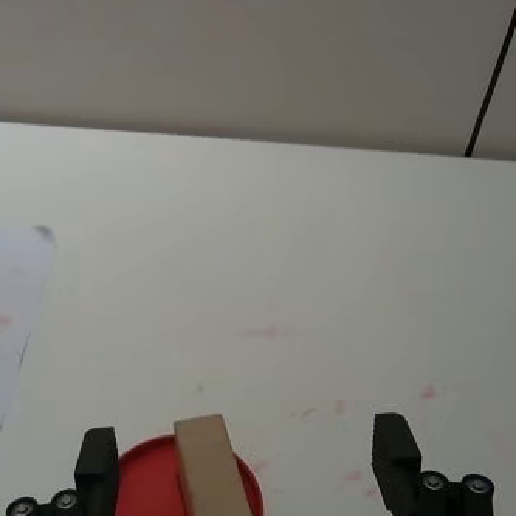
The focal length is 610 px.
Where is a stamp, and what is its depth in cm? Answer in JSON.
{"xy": [211, 491], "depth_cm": 20.2}
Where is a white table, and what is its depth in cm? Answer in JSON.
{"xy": [433, 267], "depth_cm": 34.6}
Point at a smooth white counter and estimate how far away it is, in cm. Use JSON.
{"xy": [479, 284], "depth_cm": 33.6}
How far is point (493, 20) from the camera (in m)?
0.361
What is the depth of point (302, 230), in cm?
36.4
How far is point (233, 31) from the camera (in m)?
0.383
